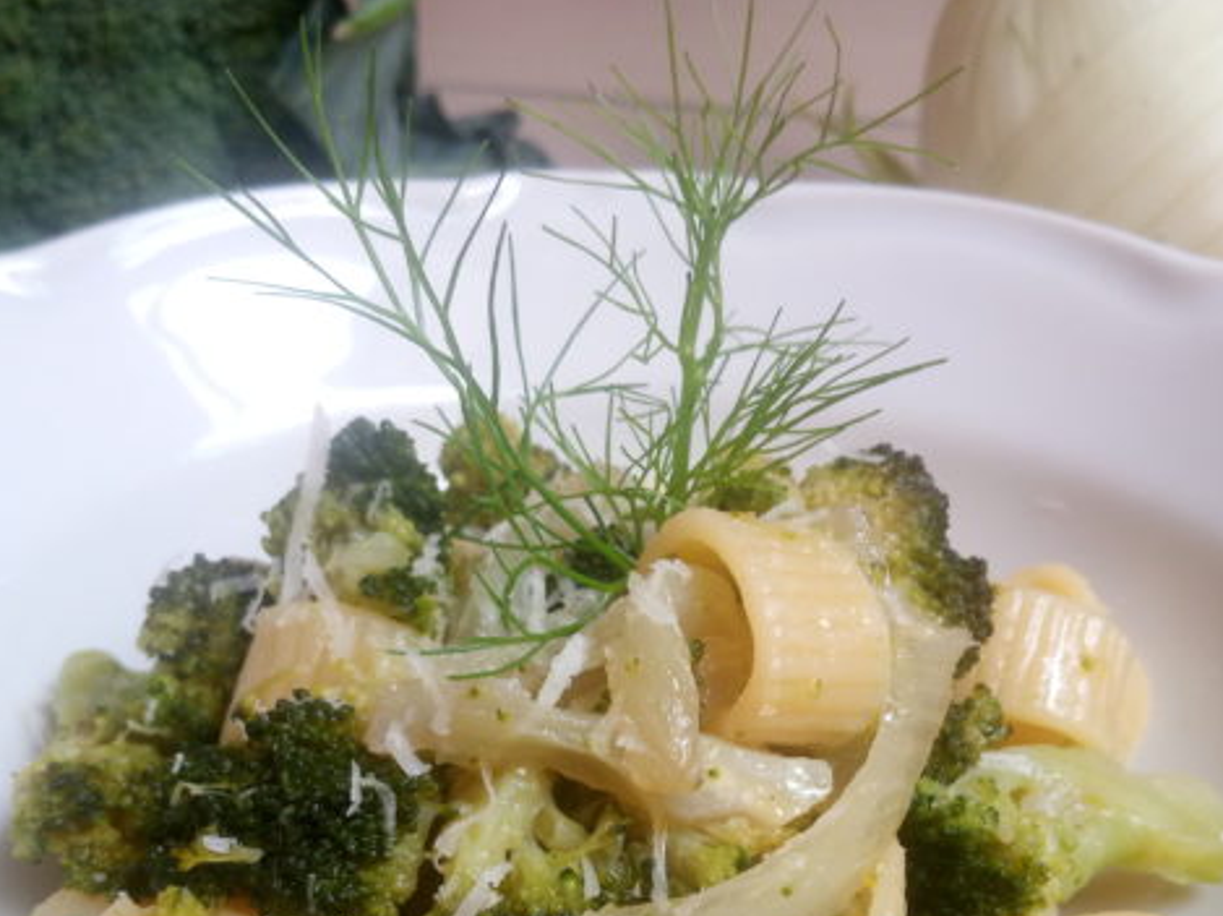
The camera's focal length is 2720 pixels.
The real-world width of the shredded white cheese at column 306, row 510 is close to 0.2 cm.
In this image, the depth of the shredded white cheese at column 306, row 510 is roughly 25.7 cm.
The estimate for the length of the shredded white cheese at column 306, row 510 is 1.8 cm.
